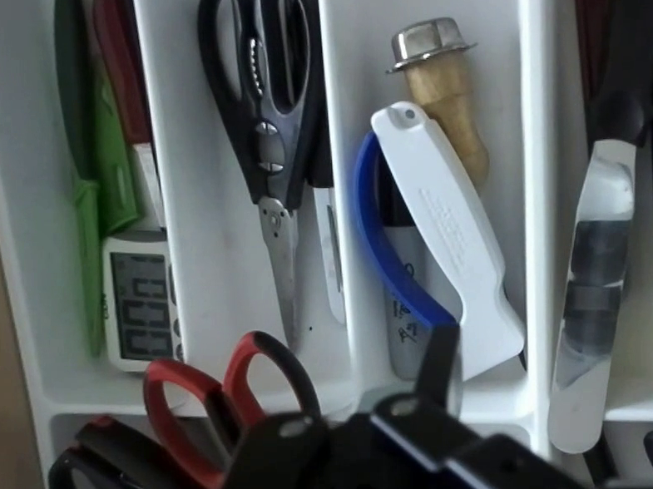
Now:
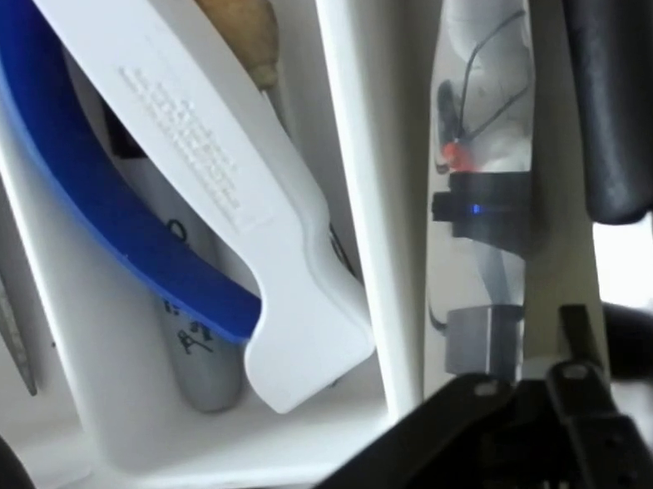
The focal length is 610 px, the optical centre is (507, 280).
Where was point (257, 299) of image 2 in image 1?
[449, 313]
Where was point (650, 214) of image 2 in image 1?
out of view
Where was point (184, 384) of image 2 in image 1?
[396, 361]
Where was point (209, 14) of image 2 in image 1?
[461, 159]
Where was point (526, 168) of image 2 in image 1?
[624, 255]
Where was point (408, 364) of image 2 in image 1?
[545, 361]
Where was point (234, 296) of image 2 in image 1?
[438, 310]
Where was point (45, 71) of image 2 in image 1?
[368, 181]
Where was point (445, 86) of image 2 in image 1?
[583, 207]
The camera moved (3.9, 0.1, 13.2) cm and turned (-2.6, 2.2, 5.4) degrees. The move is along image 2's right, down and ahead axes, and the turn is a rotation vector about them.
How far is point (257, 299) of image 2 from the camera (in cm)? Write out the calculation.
Match in image 1: (449, 313)
Lens distortion: small
Without the rotation = (449, 313) rotated by (2.6, -2.2, -5.4) degrees = (427, 292)
Parallax in x = 427 - 257 = 170 px
Pixels from centre = 427 - 507 = -80 px
Depth = (focal length · move right - pixels from centre · move ahead) / parallax = (610 · 3.9 - (-80) · 13.2) / 170 = (2379 - (-1056)) / 170 = 3435 / 170 = 20.2 cm
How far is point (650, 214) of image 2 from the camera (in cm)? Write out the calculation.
Match in image 1: out of view, so can't triangulate
Depth by eye ≈ 14.6 cm
